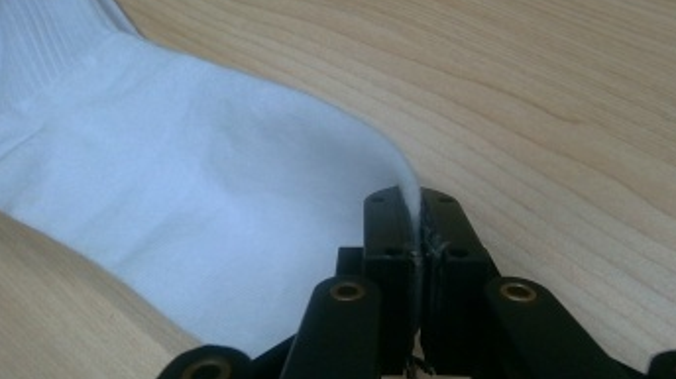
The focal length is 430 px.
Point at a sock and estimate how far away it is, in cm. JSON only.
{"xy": [179, 165], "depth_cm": 16.9}
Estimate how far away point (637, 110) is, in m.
0.168
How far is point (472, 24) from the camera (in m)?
0.191
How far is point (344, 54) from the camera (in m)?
0.189
